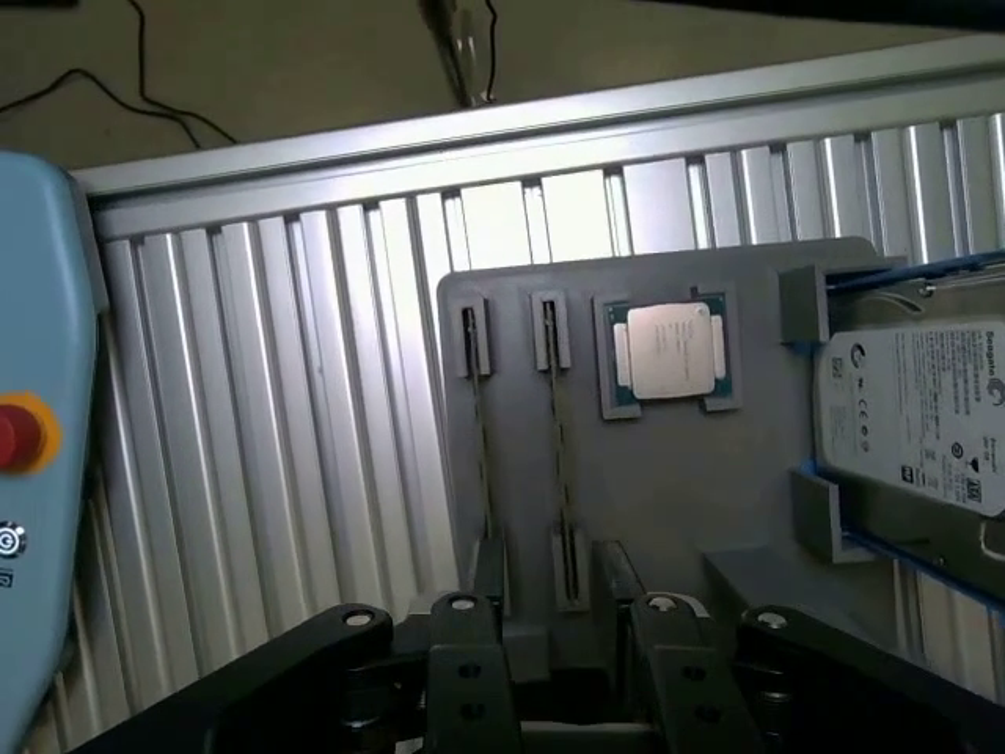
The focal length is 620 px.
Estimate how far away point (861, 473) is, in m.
0.250
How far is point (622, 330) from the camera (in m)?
0.281
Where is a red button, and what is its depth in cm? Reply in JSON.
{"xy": [25, 448], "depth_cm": 26.7}
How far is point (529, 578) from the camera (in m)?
0.299
